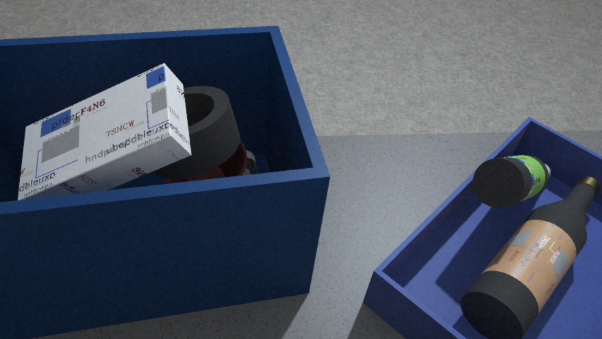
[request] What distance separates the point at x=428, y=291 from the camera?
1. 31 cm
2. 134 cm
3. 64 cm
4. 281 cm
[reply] 3. 64 cm
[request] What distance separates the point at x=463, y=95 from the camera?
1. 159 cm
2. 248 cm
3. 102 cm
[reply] 2. 248 cm
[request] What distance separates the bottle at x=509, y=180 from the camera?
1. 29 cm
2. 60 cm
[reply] 2. 60 cm
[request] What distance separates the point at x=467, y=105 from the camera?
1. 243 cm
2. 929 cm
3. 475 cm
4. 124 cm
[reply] 1. 243 cm
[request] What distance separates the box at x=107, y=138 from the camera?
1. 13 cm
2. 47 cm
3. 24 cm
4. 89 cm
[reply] 2. 47 cm
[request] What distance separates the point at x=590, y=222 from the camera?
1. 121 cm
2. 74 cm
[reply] 2. 74 cm
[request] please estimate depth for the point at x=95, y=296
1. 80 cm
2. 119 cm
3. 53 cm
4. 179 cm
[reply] 3. 53 cm
